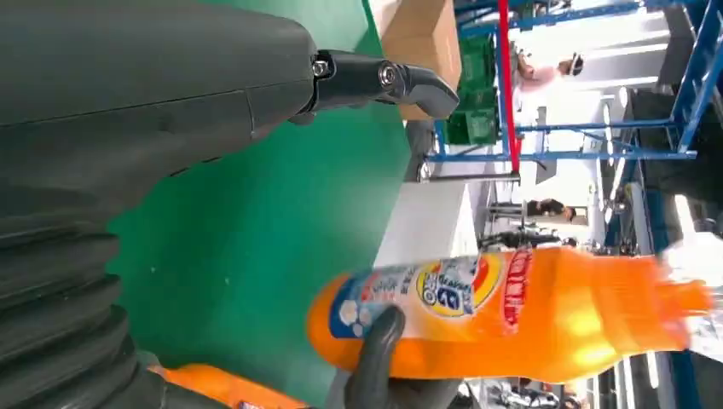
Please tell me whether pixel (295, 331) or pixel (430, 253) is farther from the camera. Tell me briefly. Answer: pixel (430, 253)
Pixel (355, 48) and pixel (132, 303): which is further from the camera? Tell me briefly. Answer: Farther: pixel (355, 48)
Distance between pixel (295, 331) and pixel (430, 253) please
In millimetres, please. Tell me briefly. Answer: approx 938 millimetres
